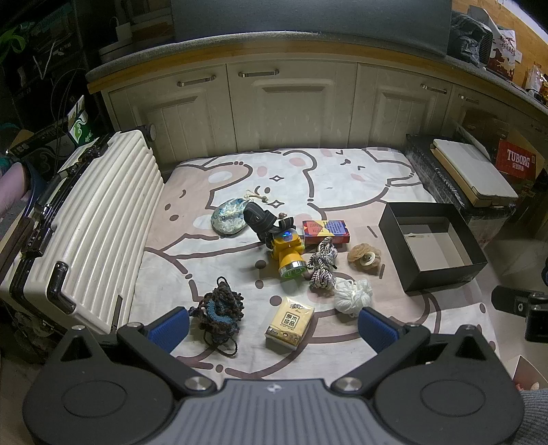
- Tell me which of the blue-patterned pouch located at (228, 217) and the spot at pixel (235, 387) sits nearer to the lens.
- The spot at pixel (235, 387).
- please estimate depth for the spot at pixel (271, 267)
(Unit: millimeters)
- 436 mm.
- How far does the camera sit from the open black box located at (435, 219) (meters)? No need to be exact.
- 0.47 m.
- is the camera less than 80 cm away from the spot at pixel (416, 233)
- Yep.
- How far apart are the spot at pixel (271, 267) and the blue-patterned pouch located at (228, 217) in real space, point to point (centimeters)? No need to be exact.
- 16 cm.
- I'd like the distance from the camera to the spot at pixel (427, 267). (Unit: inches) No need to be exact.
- 16 in.
